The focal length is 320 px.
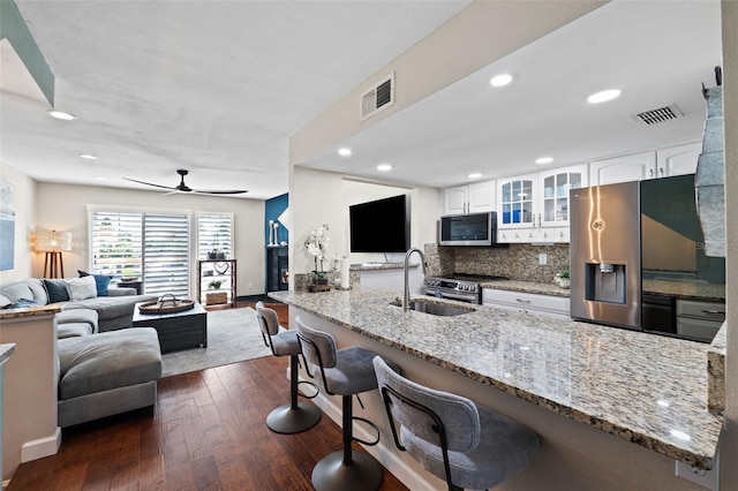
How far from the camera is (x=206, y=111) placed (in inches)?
104

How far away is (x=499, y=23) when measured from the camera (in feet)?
4.49

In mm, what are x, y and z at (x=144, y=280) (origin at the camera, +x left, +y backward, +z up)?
(4585, -6629, -719)

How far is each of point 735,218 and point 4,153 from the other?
6083 mm

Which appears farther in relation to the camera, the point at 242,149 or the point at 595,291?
the point at 242,149

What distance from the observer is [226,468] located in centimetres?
193

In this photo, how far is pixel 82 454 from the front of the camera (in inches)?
80.9

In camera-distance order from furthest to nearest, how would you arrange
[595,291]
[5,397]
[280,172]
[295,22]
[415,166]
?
[280,172], [415,166], [595,291], [5,397], [295,22]

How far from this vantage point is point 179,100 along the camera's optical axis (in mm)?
2432

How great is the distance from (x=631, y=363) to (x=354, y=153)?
2.25 meters

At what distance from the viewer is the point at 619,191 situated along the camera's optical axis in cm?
250

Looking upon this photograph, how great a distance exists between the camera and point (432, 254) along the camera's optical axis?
14.5ft

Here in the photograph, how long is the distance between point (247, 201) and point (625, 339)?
25.0 feet

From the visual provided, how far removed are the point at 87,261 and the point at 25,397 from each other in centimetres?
521

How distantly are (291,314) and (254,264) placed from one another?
16.6 feet

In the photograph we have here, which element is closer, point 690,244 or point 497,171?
point 690,244

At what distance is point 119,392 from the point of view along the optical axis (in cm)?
238

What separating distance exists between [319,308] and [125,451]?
5.06ft

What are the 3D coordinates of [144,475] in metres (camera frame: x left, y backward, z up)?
(1.29, -1.87, -1.33)

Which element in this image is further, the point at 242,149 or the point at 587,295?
the point at 242,149

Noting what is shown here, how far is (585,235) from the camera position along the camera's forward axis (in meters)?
2.69

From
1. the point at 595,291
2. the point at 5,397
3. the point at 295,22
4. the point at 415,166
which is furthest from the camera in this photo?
the point at 415,166

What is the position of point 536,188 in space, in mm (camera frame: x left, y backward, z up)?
(-1758, -3398, 598)
